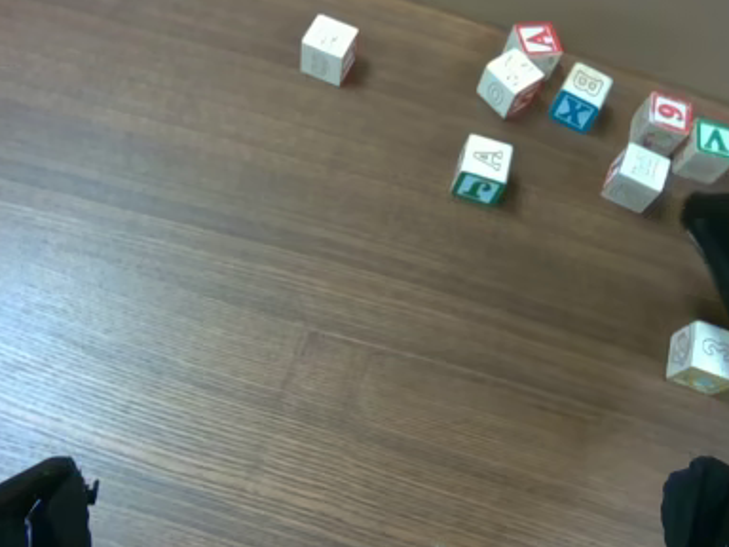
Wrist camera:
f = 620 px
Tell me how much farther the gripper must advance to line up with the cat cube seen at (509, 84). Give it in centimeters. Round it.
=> 37 centimeters.
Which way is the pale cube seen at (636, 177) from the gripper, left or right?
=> Right.
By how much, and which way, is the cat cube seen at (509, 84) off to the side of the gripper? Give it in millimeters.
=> 83 millimeters right.
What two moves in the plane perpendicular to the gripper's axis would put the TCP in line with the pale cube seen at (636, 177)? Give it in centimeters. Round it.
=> 16 centimeters right and 5 centimeters down.
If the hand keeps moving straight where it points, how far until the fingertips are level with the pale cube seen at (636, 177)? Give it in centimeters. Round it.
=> 32 centimeters.
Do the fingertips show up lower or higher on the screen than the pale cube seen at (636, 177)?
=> Lower.
